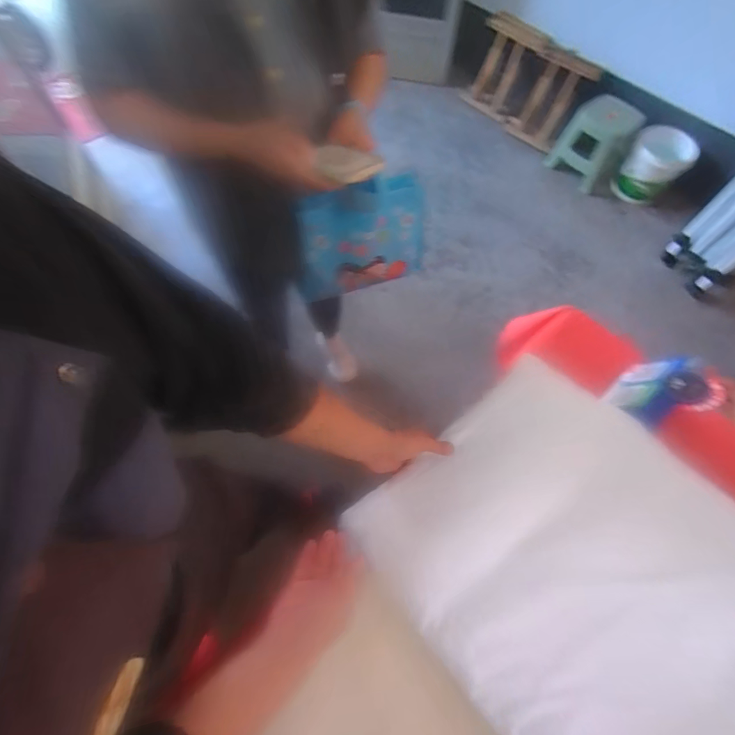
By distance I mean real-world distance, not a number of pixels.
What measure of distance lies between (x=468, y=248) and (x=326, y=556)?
6.027 feet

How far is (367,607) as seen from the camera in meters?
0.570

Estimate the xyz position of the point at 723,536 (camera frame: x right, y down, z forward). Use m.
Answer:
(0.531, 0.253, 0.605)

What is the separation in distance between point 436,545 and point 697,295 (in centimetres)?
210.6

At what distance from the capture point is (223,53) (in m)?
0.760

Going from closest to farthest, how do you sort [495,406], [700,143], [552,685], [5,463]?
[5,463] → [552,685] → [495,406] → [700,143]

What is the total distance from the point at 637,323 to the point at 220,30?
2.291 metres

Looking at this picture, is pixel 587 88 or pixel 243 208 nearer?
pixel 243 208

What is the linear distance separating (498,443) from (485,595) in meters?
0.239

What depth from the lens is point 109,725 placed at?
270mm

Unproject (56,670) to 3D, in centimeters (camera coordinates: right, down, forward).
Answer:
(-15.7, 15.3, 20.5)

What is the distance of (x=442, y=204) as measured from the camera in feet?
7.014

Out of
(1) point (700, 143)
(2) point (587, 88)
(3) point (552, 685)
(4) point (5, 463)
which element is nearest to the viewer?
(4) point (5, 463)

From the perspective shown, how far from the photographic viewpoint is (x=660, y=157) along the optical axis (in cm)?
205.1

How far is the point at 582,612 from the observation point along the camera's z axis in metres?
0.556

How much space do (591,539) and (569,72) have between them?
2.445 m

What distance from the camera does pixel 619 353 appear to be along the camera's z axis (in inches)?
40.11

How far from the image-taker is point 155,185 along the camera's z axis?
0.728m

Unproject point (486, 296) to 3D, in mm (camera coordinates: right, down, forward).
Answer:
(562, -334, 1919)

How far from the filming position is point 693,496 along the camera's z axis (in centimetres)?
64.6

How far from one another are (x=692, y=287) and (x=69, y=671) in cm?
253.6

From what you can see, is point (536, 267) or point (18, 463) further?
point (536, 267)

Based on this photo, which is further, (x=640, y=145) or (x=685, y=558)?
(x=640, y=145)
